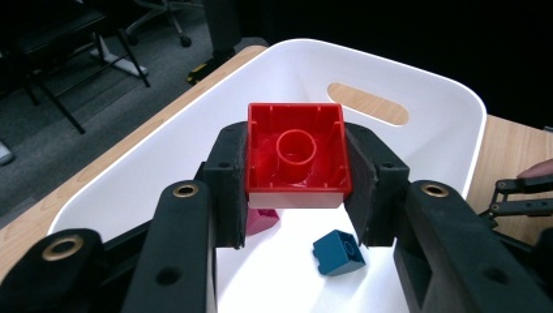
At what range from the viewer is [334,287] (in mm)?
258

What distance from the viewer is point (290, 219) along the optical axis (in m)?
0.305

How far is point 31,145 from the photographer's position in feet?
4.519

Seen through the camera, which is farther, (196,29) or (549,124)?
(196,29)

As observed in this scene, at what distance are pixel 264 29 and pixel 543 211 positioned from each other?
1.413 meters

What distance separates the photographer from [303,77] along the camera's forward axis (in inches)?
11.55

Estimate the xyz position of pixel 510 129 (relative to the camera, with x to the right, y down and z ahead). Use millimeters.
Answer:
(315, -36, 377)

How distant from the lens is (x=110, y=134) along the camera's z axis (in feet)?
4.601

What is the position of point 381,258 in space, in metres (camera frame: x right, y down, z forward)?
(0.100, 0.098, 0.269)

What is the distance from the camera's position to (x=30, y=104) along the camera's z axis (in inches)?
62.44

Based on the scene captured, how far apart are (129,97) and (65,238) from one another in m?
1.761

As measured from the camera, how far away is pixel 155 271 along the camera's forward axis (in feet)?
0.166

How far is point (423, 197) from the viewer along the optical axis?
7.1 cm

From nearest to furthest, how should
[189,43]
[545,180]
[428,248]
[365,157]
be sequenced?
[428,248], [365,157], [545,180], [189,43]

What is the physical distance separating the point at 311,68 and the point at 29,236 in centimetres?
35.6

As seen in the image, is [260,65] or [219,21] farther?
[219,21]

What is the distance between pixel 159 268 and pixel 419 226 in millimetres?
58
